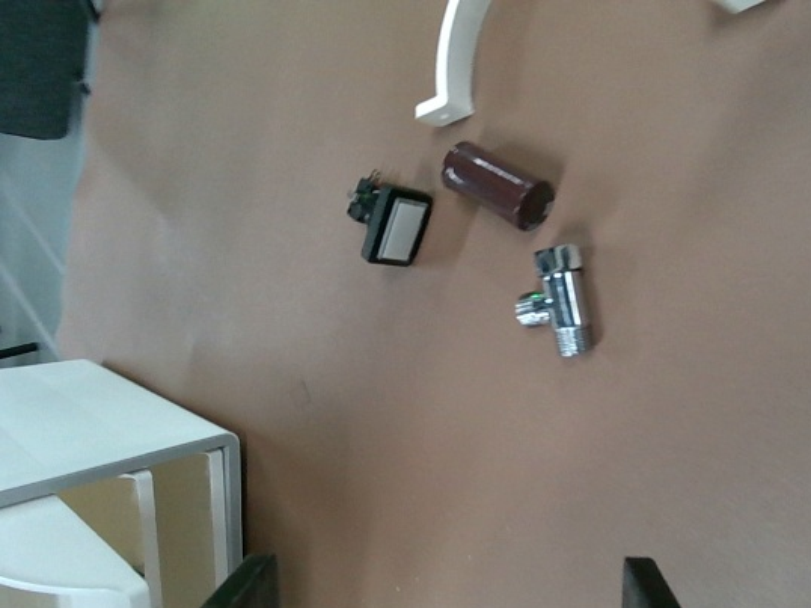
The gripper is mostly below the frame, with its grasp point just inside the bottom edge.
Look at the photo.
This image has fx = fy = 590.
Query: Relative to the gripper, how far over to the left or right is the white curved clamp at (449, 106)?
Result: Left 1.1 centimetres
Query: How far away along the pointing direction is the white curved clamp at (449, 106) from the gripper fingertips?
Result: 19.0 centimetres
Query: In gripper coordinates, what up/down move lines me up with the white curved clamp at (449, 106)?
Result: Up 19.8 centimetres
